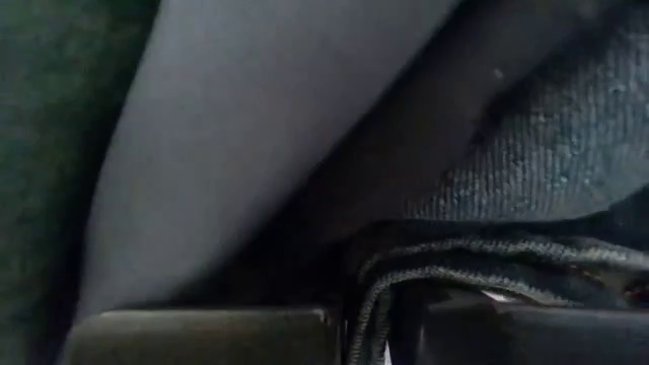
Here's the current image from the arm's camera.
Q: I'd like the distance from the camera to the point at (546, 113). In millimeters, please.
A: 73 mm from the camera.
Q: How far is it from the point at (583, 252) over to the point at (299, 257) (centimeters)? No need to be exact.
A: Roughly 7 cm in a straight line.
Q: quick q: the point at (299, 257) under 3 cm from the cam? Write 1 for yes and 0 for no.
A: 0
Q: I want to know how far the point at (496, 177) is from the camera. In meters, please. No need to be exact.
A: Roughly 0.08 m.
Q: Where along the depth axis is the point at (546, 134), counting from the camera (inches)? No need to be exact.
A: 3 in from the camera.
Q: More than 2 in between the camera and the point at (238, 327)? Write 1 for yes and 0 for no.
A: 0
